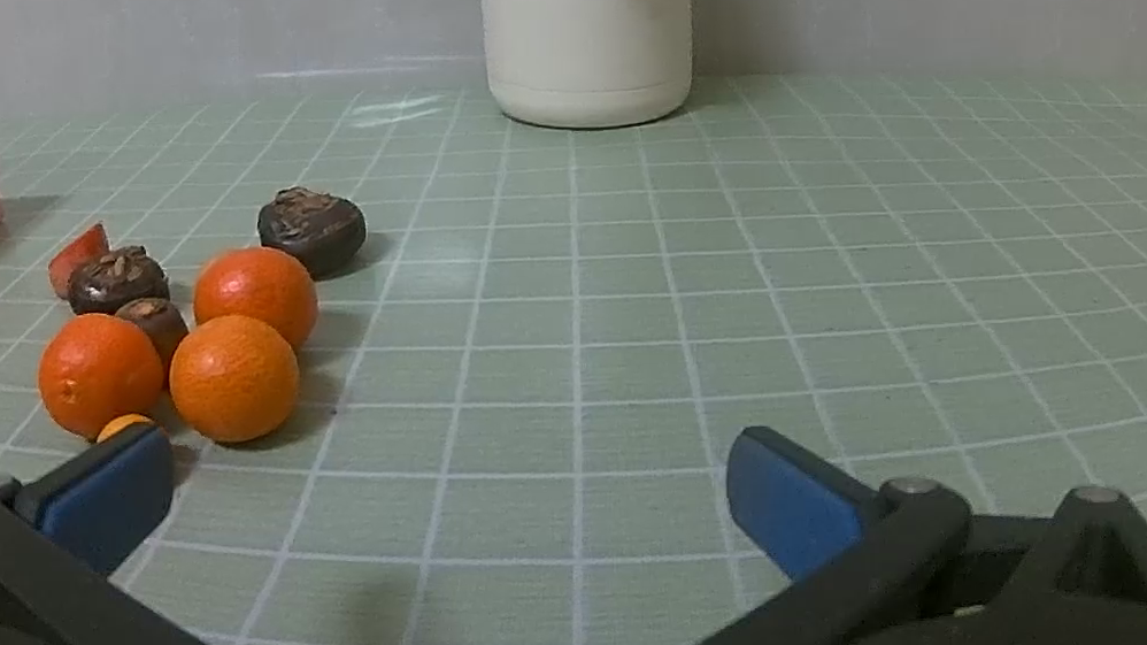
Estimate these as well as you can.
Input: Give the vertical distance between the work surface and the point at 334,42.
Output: 3.5 cm
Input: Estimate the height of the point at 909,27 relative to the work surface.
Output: 3.4 cm
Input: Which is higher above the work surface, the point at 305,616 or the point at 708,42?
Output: The point at 708,42
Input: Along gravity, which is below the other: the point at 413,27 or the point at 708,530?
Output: The point at 708,530
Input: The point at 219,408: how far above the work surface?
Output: 1.8 cm
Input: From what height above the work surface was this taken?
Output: 15.6 cm
